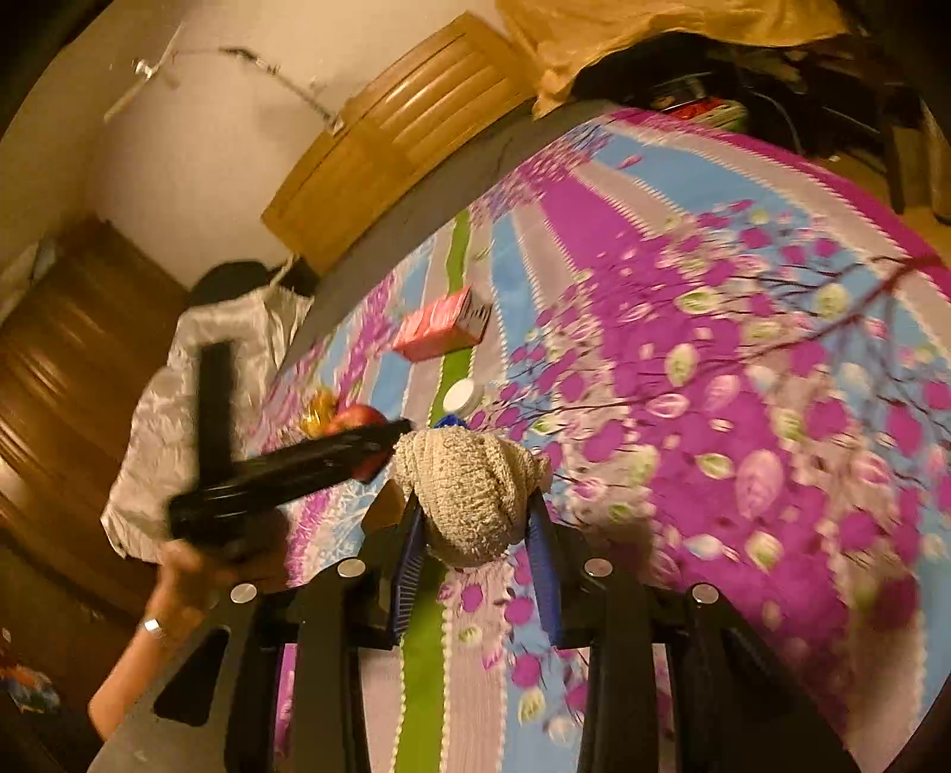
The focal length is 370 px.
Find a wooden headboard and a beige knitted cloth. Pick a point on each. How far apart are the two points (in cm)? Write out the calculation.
Wooden headboard: pixel (401, 132), depth: about 124.7 cm
Beige knitted cloth: pixel (474, 481), depth: about 10.8 cm
Gap across the image: about 125.3 cm
Depth gap = 124.7 - 10.8 = 113.9 cm
Straight-line distance = sqrt(gap across the image^2 + depth gap^2) = sqrt(125.3^2 + 113.9^2) = 169.3 cm
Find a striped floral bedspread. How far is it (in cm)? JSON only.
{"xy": [718, 336], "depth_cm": 17.2}
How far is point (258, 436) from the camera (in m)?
0.921
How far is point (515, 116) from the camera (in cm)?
106.0
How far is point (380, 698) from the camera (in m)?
0.194
